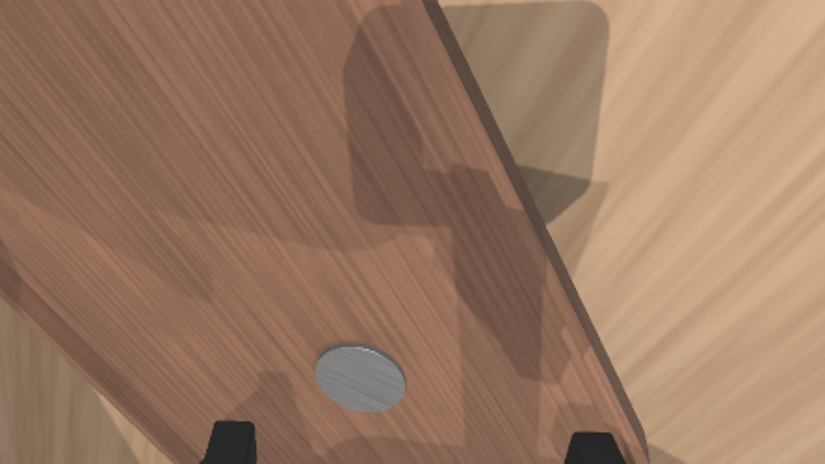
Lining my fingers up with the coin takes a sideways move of 1 cm to the left.
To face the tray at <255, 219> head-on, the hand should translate 4 cm to the left and 4 cm up.
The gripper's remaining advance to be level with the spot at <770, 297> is 1 cm.
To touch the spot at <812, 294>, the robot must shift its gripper 8 cm to the right, 4 cm up and 1 cm forward.
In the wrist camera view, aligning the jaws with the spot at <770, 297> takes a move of 7 cm to the right and 3 cm up.
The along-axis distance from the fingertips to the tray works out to 3 cm.
